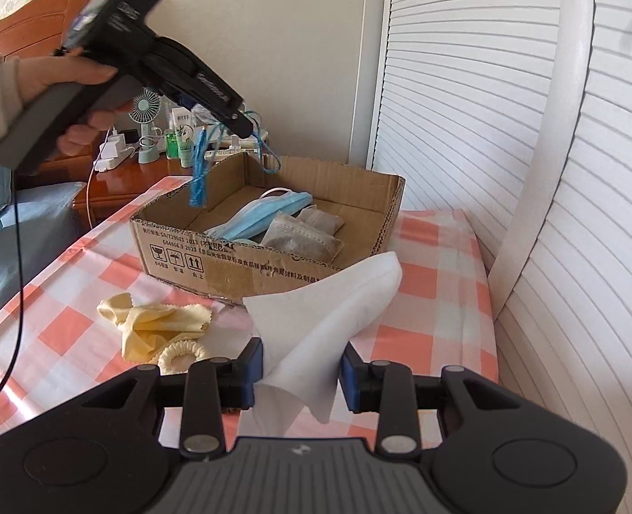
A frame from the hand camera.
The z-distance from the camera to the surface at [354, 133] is 1.056 metres.
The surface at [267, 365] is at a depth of 0.130 metres.
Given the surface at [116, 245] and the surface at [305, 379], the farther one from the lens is the surface at [116, 245].
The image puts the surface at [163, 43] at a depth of 0.173 metres.
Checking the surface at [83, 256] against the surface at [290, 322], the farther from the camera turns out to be the surface at [83, 256].
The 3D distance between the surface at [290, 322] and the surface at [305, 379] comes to 0.029 metres.
